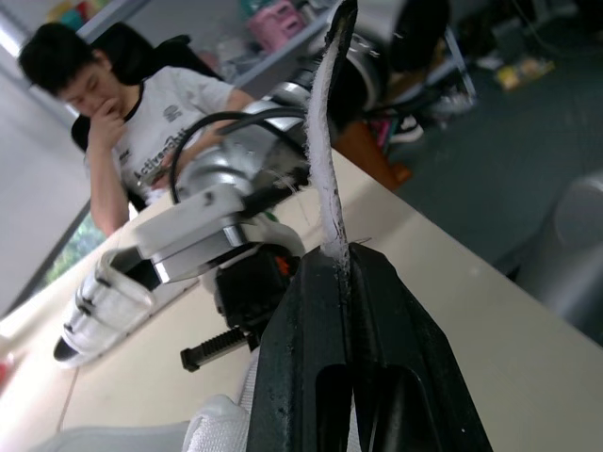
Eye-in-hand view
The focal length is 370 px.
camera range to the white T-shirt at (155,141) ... 105 centimeters
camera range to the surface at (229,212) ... 15 centimeters
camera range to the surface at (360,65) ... 26 centimeters
